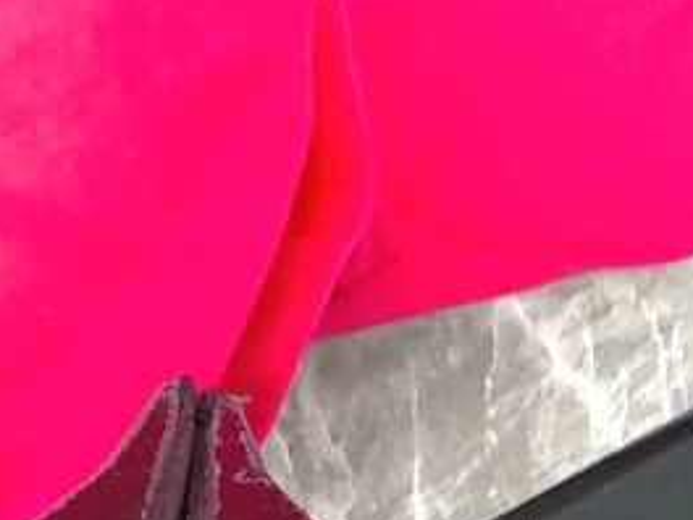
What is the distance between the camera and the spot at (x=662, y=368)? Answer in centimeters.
Maybe 34.2 cm.
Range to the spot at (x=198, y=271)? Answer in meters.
0.295 m, roughly.
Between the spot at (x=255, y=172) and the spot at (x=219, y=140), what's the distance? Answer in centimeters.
Around 1.5 cm.
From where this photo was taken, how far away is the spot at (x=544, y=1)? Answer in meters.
0.330 m or so.
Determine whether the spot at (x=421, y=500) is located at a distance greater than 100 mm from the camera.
yes
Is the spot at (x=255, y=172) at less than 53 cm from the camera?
yes
